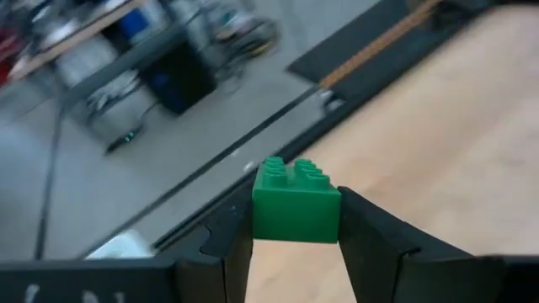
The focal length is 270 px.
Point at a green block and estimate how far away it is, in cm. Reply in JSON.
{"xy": [296, 198], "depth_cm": 9.5}
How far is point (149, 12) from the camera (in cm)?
237.3
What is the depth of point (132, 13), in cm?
231.0
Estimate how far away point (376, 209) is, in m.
0.081
